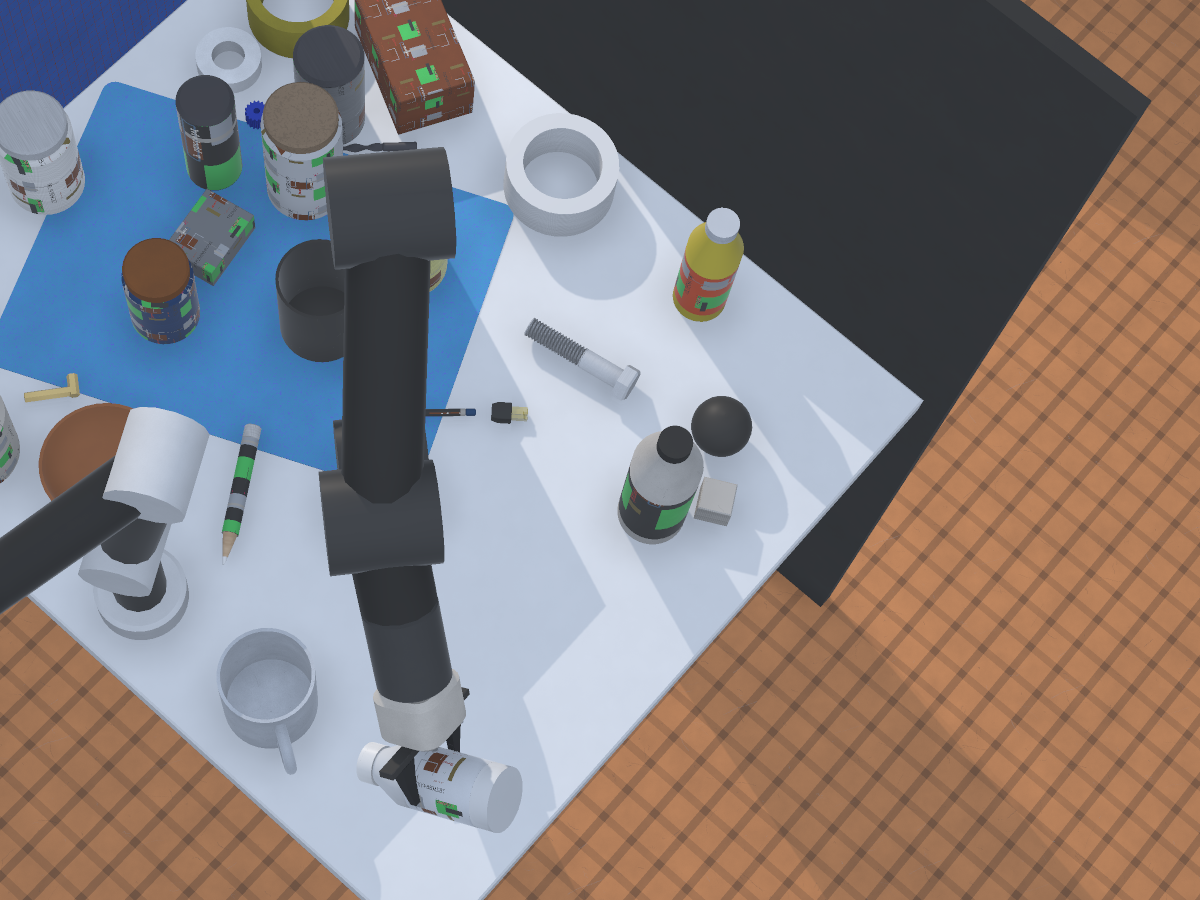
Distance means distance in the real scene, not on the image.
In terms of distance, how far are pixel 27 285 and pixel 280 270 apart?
258 mm

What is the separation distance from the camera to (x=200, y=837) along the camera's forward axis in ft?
9.352

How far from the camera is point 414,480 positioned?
146.5 cm

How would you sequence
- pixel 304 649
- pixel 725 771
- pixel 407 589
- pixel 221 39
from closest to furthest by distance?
pixel 407 589 < pixel 304 649 < pixel 221 39 < pixel 725 771

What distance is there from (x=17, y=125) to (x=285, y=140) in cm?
24.3

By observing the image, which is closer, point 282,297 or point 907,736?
point 282,297

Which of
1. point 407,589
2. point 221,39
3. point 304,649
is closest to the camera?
point 407,589

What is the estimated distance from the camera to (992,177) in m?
1.978

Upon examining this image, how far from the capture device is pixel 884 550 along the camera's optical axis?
3076mm

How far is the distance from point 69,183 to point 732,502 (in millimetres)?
683

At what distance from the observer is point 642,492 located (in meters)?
1.943

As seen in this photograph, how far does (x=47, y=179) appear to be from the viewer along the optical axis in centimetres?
204.2

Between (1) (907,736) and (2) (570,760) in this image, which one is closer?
(2) (570,760)

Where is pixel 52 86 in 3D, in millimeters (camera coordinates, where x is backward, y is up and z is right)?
(-2545, 415, -625)

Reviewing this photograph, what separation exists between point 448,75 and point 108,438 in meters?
0.472

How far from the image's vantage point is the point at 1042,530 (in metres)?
3.108

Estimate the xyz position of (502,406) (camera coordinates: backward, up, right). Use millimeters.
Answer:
(-2071, 40, -91)

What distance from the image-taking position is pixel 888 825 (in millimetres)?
2940

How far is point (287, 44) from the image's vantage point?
7.123 ft

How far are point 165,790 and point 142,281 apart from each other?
3.527ft

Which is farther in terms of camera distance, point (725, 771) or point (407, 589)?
point (725, 771)

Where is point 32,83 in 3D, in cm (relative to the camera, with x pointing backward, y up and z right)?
(-250.3, 41.2, -63.7)

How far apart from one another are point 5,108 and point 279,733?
0.623 meters
